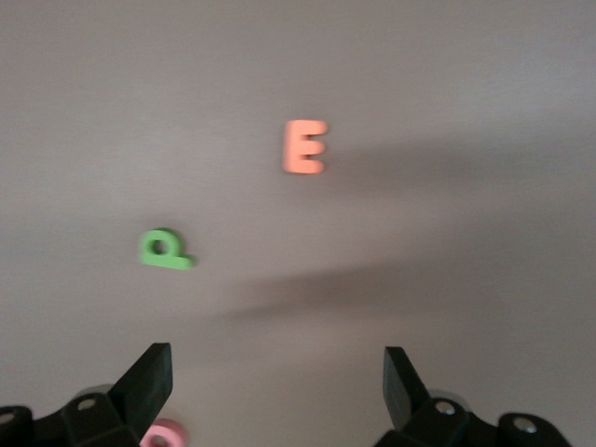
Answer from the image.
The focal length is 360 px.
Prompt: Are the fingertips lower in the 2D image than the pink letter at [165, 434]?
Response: no

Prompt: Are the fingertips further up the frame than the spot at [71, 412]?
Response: yes

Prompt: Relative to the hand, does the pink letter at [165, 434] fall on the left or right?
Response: left

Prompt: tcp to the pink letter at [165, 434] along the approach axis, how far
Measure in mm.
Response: 97

